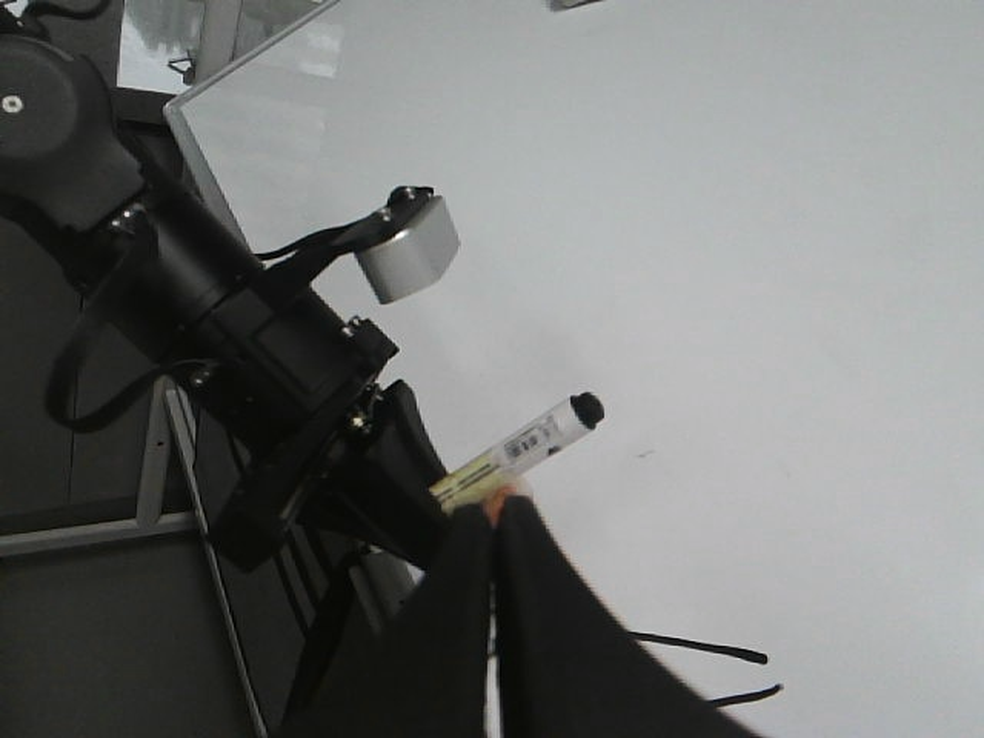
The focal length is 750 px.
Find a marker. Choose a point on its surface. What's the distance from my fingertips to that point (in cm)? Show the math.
Where the fingertips would meet: pixel (503, 557), depth ≈ 11.7 cm
Marker: pixel (569, 422), depth ≈ 29.8 cm
Forward = object depth − fingertip depth = 29.8 − 11.7 = 18.1 cm
Right of the fingertips ≈ 2.7 cm
Down from the fingertips ≈ -0.5 cm
Straight-line distance = √(forward² + right² + down²) = √(18.1² + 2.7² + (-0.5)²) = 18.3 cm
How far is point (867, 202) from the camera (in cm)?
46.1
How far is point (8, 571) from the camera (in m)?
1.38
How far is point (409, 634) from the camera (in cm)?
7.7
